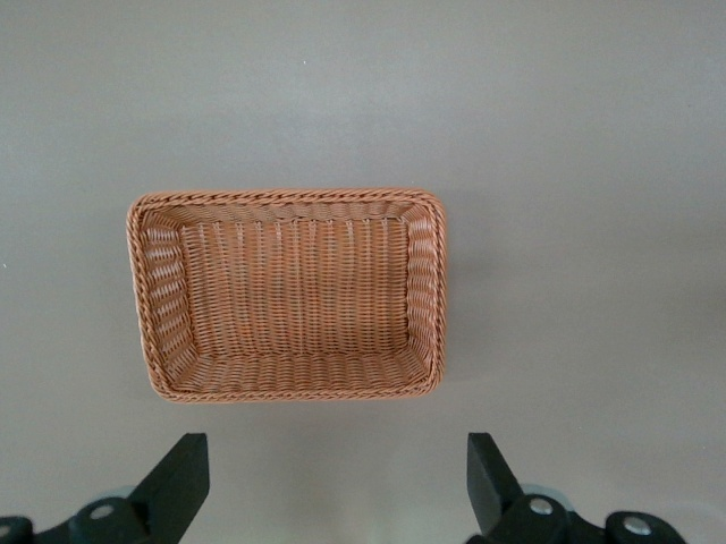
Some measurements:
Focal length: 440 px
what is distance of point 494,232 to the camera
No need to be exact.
549 mm
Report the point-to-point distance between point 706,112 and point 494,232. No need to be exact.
289 mm
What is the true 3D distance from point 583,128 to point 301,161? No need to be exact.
341 mm
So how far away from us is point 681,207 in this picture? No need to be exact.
551 mm
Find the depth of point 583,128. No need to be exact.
525 mm
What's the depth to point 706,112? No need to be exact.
525 mm
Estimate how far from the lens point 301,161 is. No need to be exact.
521 mm
